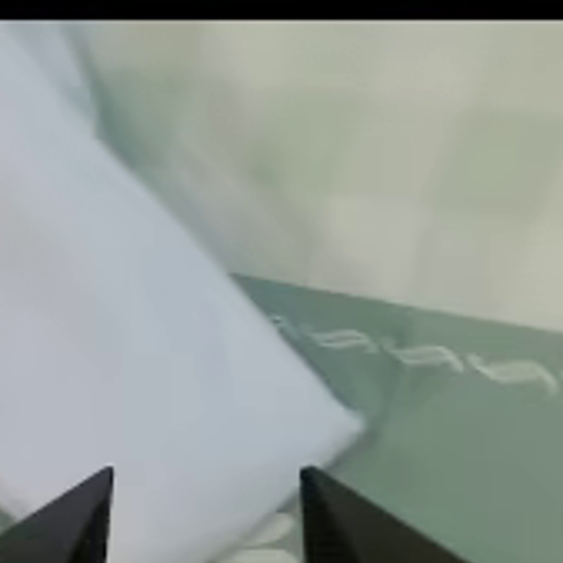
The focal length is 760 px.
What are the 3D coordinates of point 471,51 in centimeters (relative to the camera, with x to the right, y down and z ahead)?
(7.0, -8.5, 30.2)

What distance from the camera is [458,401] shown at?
0.314 m

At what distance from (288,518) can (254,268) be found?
0.115 meters

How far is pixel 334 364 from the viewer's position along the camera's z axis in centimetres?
32.9

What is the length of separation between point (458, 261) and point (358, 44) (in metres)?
0.094

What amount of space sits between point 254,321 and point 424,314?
0.236 feet

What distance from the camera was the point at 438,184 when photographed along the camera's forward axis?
30.8 cm

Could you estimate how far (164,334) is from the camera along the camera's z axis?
1.125ft

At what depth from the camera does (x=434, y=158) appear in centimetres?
30.8

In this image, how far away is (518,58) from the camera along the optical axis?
29.7 centimetres

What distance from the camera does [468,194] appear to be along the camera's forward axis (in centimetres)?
30.5

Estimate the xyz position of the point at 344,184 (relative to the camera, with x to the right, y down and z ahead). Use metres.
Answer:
(0.025, -0.039, 0.320)

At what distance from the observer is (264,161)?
13.02 inches

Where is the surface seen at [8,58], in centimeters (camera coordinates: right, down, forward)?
(-12.9, -10.6, 36.0)

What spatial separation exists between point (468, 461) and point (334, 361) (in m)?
0.067

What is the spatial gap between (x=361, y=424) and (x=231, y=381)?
59 millimetres

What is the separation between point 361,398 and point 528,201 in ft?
0.332

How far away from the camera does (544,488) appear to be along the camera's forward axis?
306mm
